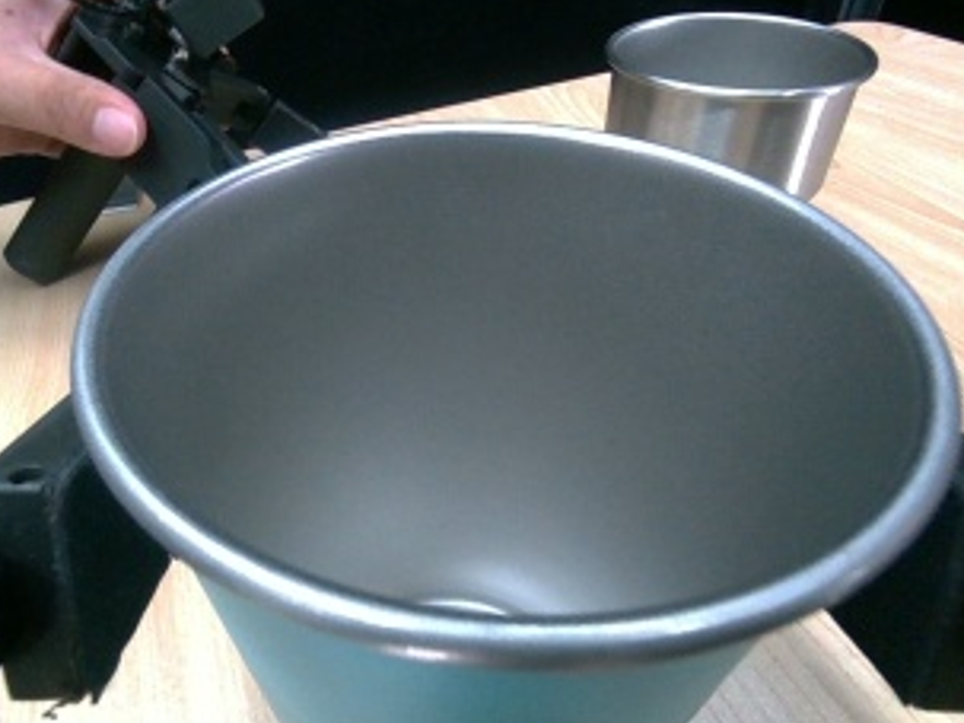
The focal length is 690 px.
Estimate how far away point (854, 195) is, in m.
0.30
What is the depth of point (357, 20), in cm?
98.3
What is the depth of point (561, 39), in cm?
114.5
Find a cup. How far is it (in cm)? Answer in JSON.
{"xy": [733, 90], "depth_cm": 18.6}
